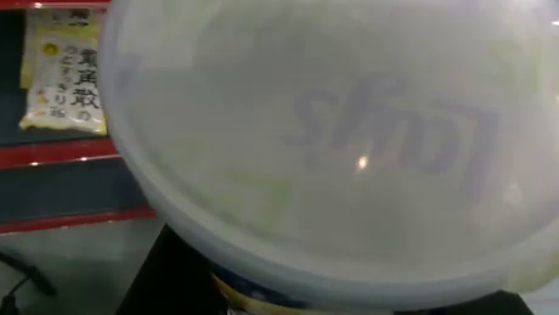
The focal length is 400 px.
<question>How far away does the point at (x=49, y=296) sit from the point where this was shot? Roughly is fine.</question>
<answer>roughly 1.01 m</answer>
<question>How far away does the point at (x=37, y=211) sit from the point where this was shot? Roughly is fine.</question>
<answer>roughly 0.97 m</answer>
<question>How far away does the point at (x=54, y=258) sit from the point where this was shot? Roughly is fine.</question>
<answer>roughly 1.02 m</answer>
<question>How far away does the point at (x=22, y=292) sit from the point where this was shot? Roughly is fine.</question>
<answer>roughly 1.00 m</answer>
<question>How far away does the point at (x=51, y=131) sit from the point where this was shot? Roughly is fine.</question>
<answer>roughly 0.66 m</answer>
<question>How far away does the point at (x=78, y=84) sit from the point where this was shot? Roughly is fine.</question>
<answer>roughly 0.67 m</answer>
